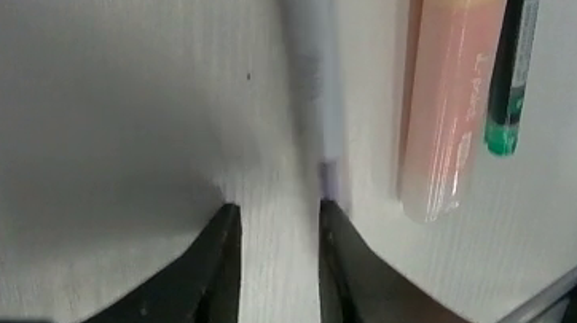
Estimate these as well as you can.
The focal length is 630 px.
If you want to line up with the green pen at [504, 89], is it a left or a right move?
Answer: Right, I think.
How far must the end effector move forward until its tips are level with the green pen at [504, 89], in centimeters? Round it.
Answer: Looks like 6 cm.
